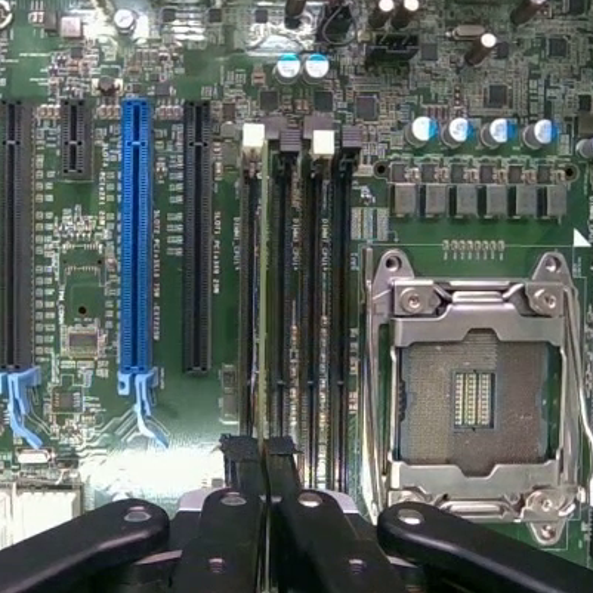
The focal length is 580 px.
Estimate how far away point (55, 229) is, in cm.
20.0
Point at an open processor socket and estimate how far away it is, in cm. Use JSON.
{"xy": [479, 386], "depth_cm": 20.0}
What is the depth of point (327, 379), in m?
0.200
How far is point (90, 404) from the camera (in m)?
0.201
